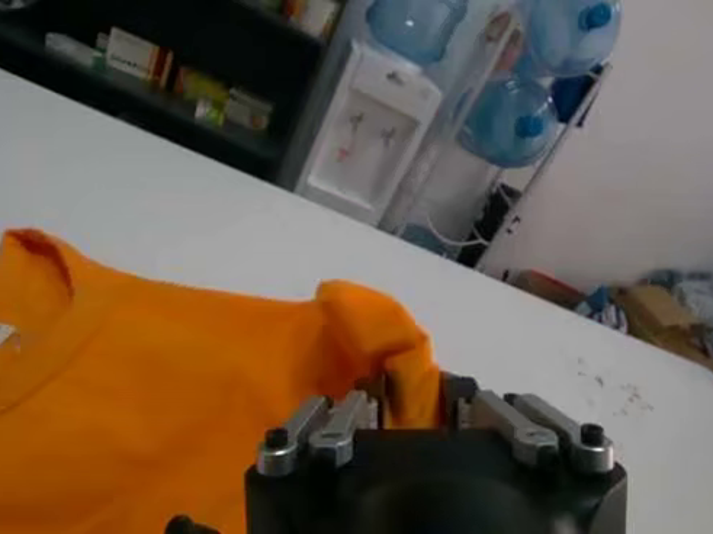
Which sits closer to the camera, point x=564, y=241 or point x=215, y=32, in this frame? Use a full sentence.
Answer: Between point x=215, y=32 and point x=564, y=241, the nearer to the camera turns out to be point x=215, y=32.
Calculate the distance from point x=144, y=364 to point x=564, y=241. No need to be exact. Use a full sentence.
Answer: The vector from point x=144, y=364 to point x=564, y=241 has a length of 205 cm.
Estimate how far from the lens point x=389, y=189 is. No need to be exact. Use a full sentence.
Answer: The depth of point x=389, y=189 is 152 cm.
Quick one: depth of point x=635, y=372? No need to be exact. Use a full sentence.
Answer: Point x=635, y=372 lies at roughly 58 cm from the camera.
At what distance from the camera does point x=144, y=364 appear? No need to be exact. Use a full sentence.
Answer: Point x=144, y=364 appears at a camera distance of 27 cm.
